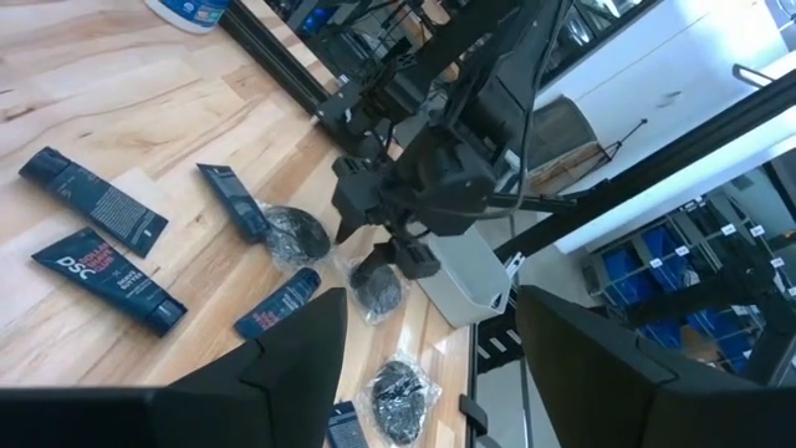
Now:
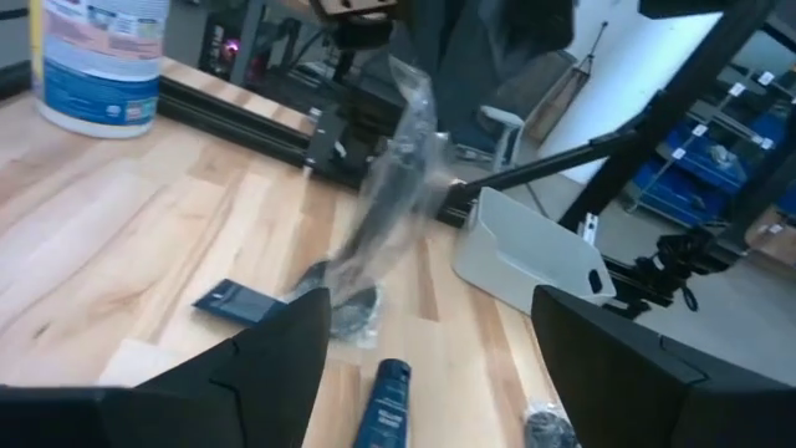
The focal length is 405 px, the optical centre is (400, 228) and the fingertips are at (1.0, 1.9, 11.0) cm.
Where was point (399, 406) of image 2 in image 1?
[301, 299]
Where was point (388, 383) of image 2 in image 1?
[300, 281]
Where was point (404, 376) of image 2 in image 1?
[314, 284]
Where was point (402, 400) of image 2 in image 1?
[305, 296]
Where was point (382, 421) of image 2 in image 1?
[284, 301]
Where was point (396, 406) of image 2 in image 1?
[298, 298]
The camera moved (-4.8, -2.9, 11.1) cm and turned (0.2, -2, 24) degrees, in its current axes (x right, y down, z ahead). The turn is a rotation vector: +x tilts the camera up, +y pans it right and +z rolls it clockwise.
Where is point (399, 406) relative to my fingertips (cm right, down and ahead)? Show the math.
Match in image 1: (301, 299)
Lens distortion: small
Without the rotation = (301, 299) rotated by (-0.2, 2, -24) degrees = (353, 331)
Parallax in y = 331 - 406 = -75 px
Pixels from centre = 331 - 228 = 103 px
Depth = (focal length * move down - pixels from centre * move ahead) / parallax = (405 * (-2.9) - 103 * 11.1) / (-75) = (-1174.5 - 1143.3) / (-75) = -2317.8 / (-75) = 30.9 cm
Right of the camera ~ -0.1 cm
Down from the camera ~ 13.7 cm
From the fingertips = (right, down, depth) - fingertips = (-0.1, 13.7, 30.9) - (1.0, 1.9, 11.0) = (-1.1, 11.8, 19.9) cm
If I closed now, would that point be between the fingertips? no
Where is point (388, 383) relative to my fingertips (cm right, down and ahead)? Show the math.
Match in image 1: (300, 281)
Lens distortion: small
Without the rotation = (300, 281) rotated by (-0.2, 2, -24) degrees = (345, 315)
Parallax in y = 315 - 383 = -68 px
Pixels from centre = 315 - 228 = 87 px
Depth = (focal length * move down - pixels from centre * move ahead) / parallax = (405 * (-2.9) - 87 * 11.1) / (-68) = (-1174.5 - 965.7) / (-68) = -2140.2 / (-68) = 31.5 cm
Right of the camera = (x - centre x) * depth / focal length = (388 - 400) * 31.5 / 405 = -0.9 cm
Down from the camera = (y - centre y) * depth / focal length = (383 - 228) * 31.5 / 405 = 12.1 cm
From the fingertips = (right, down, depth) - fingertips = (-0.9, 12.1, 31.5) - (1.0, 1.9, 11.0) = (-1.9, 10.2, 20.5) cm
If I closed now, would that point be between the fingertips? no
